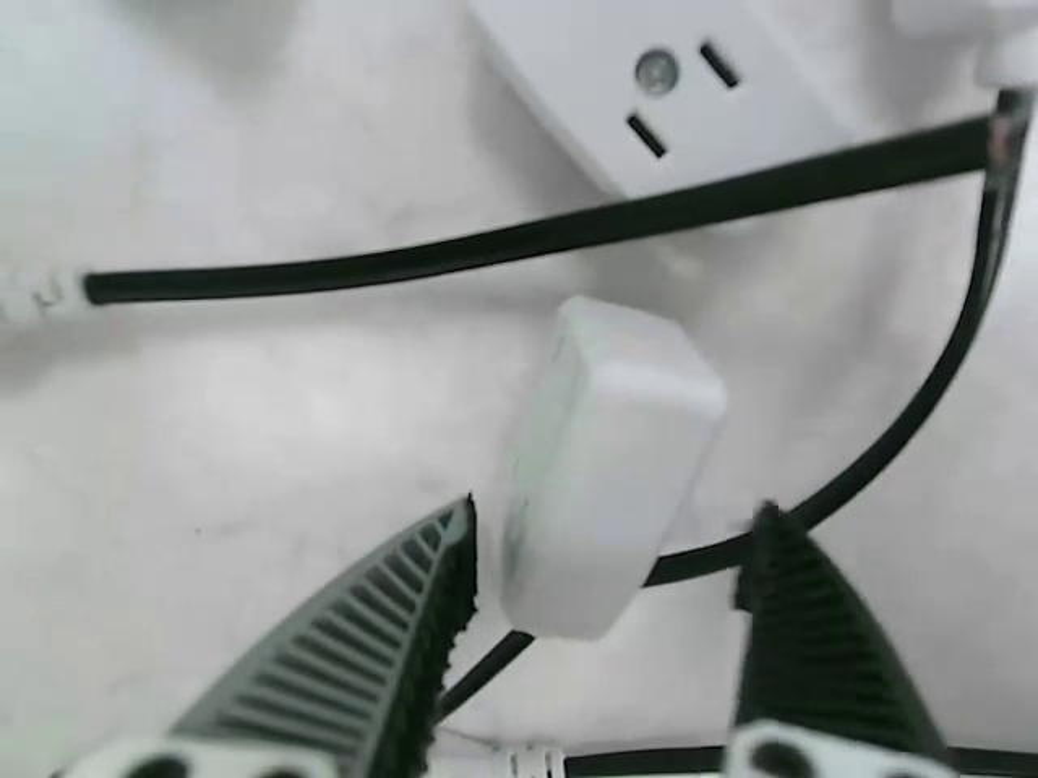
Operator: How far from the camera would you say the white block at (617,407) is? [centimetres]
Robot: 8.9 centimetres
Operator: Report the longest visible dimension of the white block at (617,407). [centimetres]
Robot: 5.0 centimetres
